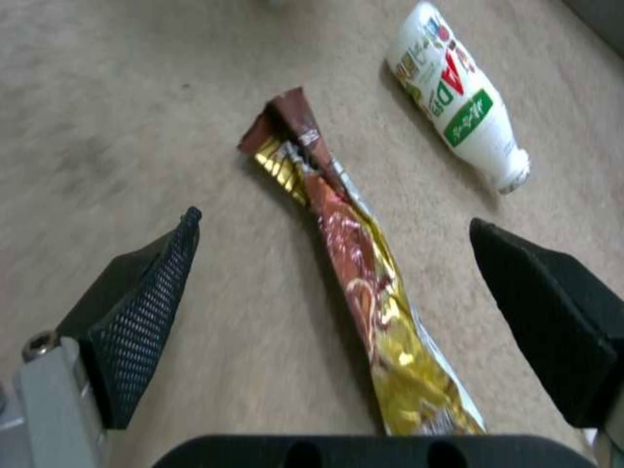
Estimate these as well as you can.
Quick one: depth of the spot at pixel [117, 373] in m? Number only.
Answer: 0.072
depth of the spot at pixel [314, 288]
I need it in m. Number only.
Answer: 0.194
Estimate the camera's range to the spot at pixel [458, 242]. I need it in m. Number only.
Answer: 0.261
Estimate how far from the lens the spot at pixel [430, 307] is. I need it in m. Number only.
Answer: 0.227
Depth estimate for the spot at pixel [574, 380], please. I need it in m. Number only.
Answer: 0.075
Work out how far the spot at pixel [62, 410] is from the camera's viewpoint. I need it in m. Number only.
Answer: 0.059
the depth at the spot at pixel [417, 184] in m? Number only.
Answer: 0.262
